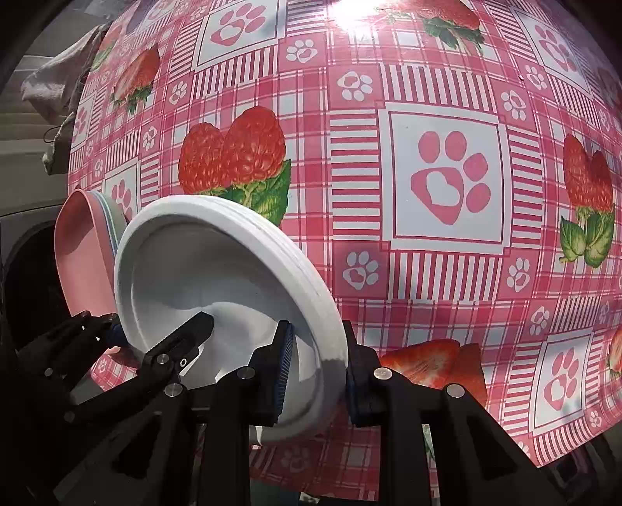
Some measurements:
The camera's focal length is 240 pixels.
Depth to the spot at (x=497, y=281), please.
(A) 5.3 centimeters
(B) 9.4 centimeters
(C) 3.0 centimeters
B
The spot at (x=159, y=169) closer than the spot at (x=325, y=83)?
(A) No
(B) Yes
A
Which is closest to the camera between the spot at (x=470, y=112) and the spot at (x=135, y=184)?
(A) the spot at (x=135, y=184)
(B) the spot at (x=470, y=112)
B
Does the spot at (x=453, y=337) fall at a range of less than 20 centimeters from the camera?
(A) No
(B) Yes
B
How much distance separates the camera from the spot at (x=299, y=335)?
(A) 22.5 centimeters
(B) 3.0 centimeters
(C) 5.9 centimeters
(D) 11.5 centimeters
D
